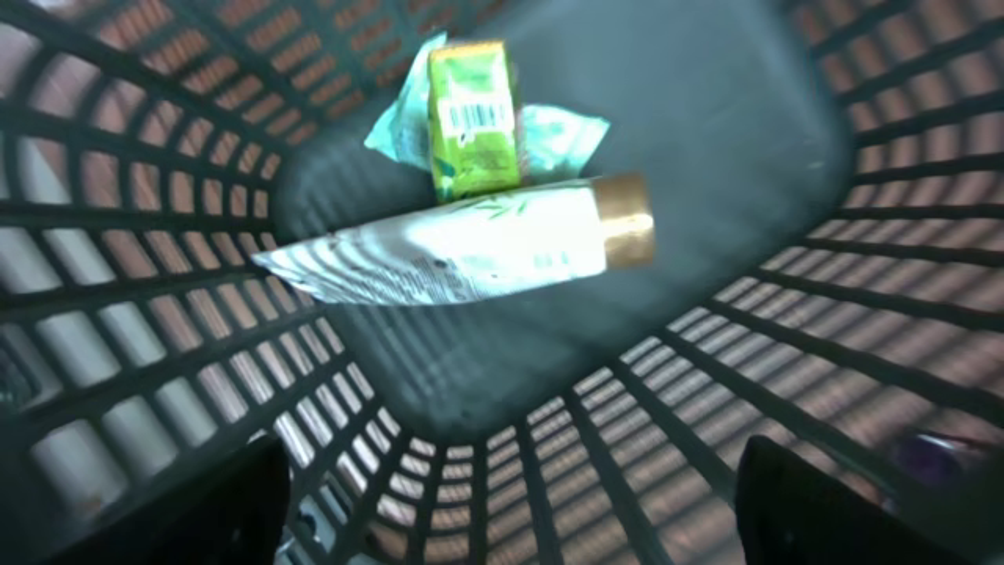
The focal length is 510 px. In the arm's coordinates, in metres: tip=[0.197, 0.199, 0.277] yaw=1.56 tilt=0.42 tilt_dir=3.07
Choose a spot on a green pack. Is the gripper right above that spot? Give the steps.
Green pack: pixel (472, 94)
Where the gripper would land: (491, 319)
Error right in the picture ≈ -0.011 m
Error up in the picture ≈ 0.125 m
Picture right, in the arm's axes = (cos(yaw), sin(yaw)) = (cos(1.56), sin(1.56)) = (0.011, 1.000)
Picture up, in the arm's axes = (-sin(yaw), cos(yaw)) = (-1.000, 0.011)
Move = error right × picture right + error up × picture up = -0.011 × (0.011, 1.000) + 0.125 × (-1.000, 0.011) = (-0.125, -0.010) m
New position = tip + move = (0.197, 0.199) + (-0.125, -0.010) = (0.072, 0.189) m
Distance to move = √((-0.125)² + (-0.010)²) = 0.125 m
Lined up (within 0.02 m)? 0.125 ≥ 0.02, so no
